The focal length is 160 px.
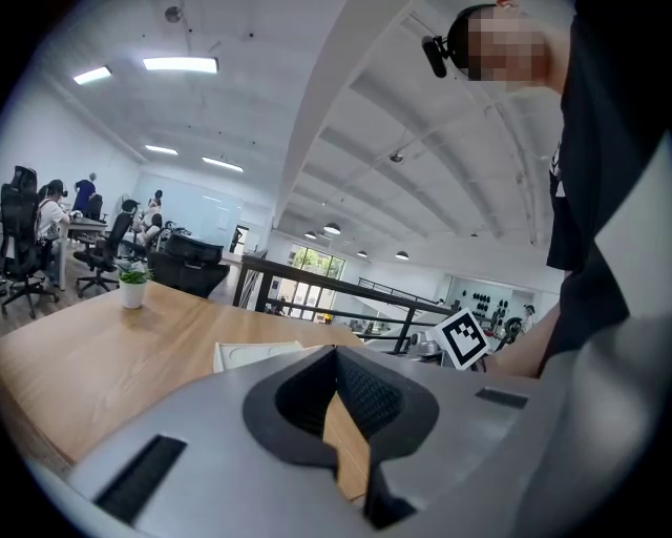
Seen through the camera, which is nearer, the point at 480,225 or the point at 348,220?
the point at 480,225

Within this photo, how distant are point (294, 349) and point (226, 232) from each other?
17.498 ft

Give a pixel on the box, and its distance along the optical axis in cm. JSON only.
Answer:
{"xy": [250, 354], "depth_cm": 34.7}

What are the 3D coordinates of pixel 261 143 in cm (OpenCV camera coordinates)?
(-190.6, -322.0, 320.4)

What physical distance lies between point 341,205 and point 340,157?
2.22 meters

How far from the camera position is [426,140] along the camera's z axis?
201.6 centimetres

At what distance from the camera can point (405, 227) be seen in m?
5.55

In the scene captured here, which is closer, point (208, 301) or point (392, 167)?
point (208, 301)

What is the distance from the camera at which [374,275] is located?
6.34 meters

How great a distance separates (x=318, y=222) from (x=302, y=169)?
2.70 metres

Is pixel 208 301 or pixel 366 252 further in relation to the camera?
pixel 366 252

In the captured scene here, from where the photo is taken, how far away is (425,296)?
17.827 ft

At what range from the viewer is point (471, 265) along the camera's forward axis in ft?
14.56

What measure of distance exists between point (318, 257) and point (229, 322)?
5.83 m

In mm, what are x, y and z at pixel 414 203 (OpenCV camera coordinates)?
(2340, -1986, 4299)

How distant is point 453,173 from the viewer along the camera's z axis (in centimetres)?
241.2

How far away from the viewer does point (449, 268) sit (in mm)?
4961

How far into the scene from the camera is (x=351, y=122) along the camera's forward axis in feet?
7.79
